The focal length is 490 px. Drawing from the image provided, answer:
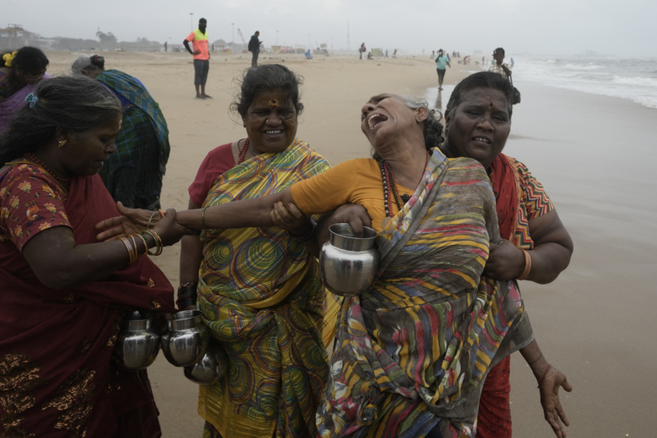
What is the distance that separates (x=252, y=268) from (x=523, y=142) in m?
8.74

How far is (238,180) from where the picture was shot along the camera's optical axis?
2207mm

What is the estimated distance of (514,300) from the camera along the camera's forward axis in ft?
5.79

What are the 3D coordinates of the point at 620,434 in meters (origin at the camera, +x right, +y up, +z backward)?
(1.57, -1.15, -2.65)

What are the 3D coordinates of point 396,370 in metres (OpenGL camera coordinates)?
(0.22, -0.50, -1.61)

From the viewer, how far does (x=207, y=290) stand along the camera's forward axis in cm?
225

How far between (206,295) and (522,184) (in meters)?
1.44

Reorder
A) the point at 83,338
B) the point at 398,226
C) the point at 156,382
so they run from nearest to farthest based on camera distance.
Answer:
the point at 398,226, the point at 83,338, the point at 156,382

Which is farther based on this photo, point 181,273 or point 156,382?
point 156,382

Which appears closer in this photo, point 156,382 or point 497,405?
point 497,405

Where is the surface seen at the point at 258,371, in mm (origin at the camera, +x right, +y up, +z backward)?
(-318, -694, -2244)

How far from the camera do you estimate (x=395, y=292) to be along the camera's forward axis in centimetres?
165

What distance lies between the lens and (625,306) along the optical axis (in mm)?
3910

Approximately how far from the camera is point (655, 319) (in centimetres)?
374

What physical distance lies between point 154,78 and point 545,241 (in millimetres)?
17731

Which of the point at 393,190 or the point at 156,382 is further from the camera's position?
the point at 156,382

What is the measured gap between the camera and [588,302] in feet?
13.0

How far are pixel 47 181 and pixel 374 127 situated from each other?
1.20 meters

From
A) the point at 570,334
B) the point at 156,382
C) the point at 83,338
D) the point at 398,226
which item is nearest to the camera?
the point at 398,226

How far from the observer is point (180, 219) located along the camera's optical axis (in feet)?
6.81

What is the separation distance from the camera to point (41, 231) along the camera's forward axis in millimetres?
1668

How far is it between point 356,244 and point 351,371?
46 centimetres

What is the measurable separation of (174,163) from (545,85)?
25.1 metres
